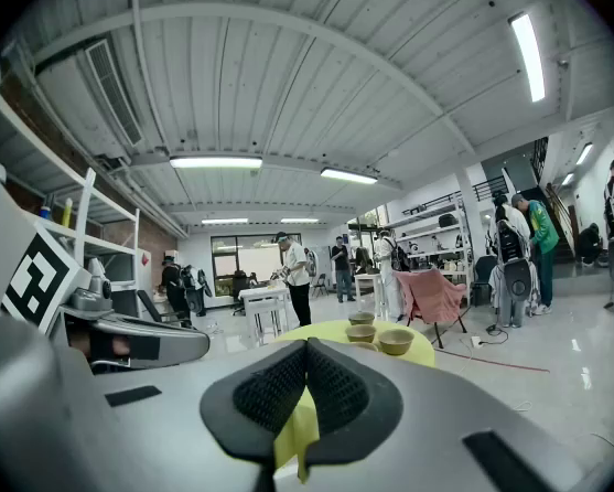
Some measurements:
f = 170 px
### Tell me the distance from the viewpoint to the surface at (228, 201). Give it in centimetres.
396.1 centimetres

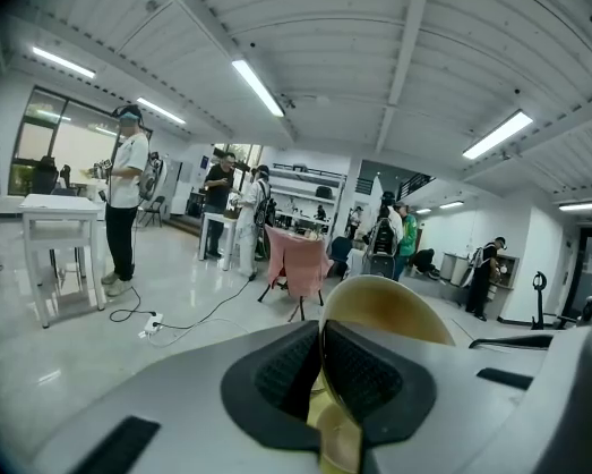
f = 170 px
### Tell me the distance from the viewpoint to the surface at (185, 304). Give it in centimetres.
149.5 centimetres

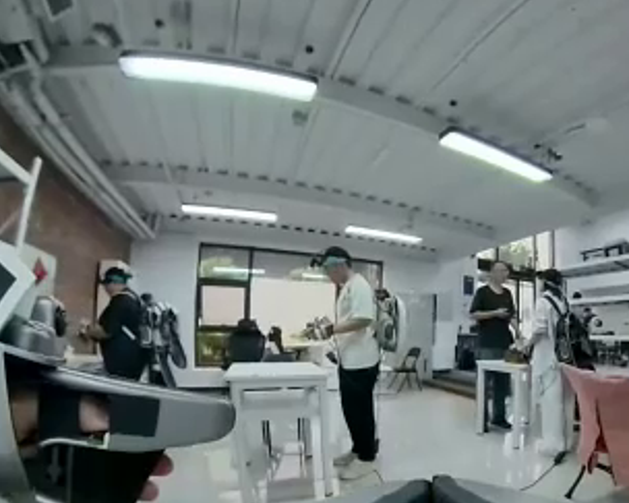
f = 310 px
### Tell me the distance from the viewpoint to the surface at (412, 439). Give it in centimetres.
253.3 centimetres

